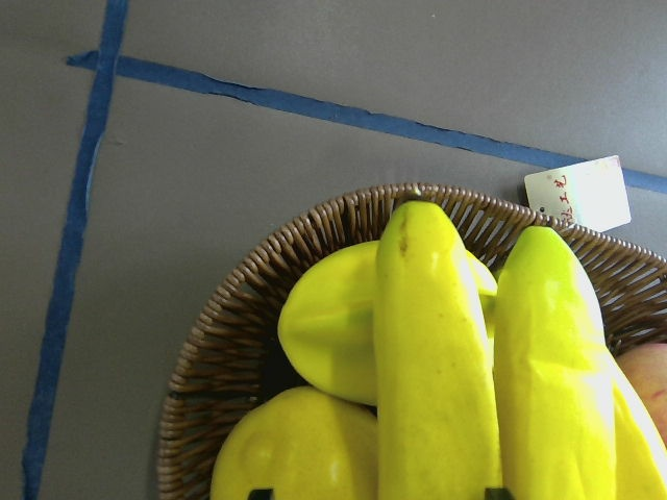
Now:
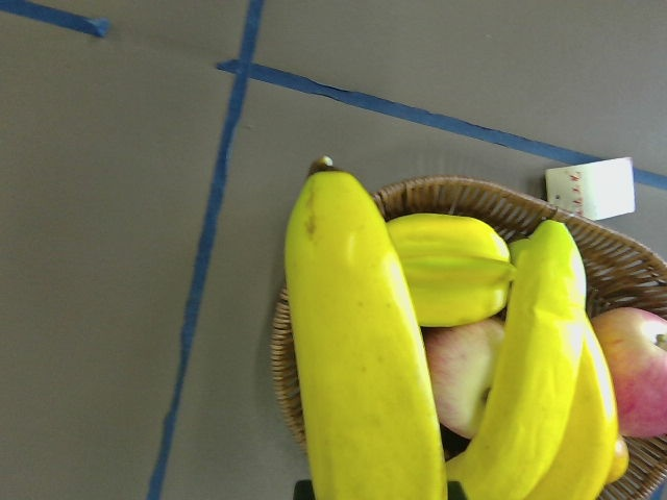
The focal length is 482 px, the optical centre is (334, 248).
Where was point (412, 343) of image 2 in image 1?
moved
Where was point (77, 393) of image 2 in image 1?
out of view
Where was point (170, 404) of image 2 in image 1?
out of view
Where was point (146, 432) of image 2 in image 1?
out of view
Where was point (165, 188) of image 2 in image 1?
out of view
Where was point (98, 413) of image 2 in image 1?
out of view
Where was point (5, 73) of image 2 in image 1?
out of view
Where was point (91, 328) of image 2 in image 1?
out of view
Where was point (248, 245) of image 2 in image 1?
out of view
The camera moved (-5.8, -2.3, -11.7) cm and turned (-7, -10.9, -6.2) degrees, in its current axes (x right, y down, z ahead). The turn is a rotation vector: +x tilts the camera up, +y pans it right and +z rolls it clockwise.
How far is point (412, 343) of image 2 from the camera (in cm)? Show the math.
In image 1: it moved, so can't triangulate
Estimated depth ≈ 15.4 cm
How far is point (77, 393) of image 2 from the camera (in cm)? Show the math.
In image 1: out of view, so can't triangulate
Estimated depth ≈ 37.1 cm
